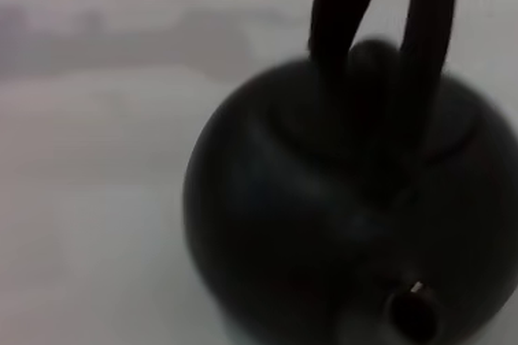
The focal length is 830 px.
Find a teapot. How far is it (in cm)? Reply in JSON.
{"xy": [354, 223], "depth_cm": 24.4}
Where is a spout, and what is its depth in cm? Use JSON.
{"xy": [409, 318], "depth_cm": 20.5}
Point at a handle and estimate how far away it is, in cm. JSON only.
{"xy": [430, 23], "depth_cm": 22.0}
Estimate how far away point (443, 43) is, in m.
0.22
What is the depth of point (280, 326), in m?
0.26
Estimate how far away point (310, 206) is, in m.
0.25
